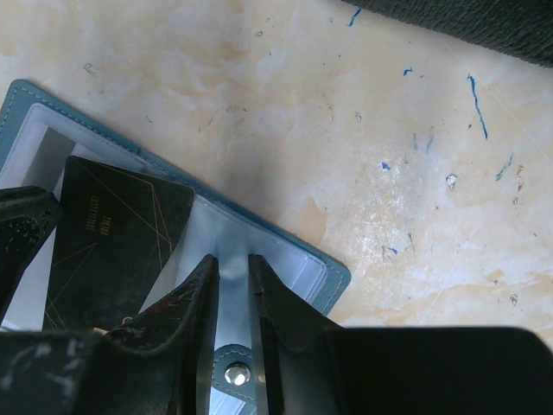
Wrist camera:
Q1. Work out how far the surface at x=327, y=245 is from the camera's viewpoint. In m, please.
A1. 0.156 metres, roughly.

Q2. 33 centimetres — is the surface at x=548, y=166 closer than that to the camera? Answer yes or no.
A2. yes

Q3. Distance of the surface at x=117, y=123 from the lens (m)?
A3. The depth is 0.146 metres.

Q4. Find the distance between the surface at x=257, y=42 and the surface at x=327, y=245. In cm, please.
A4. My estimate is 8.3 centimetres.

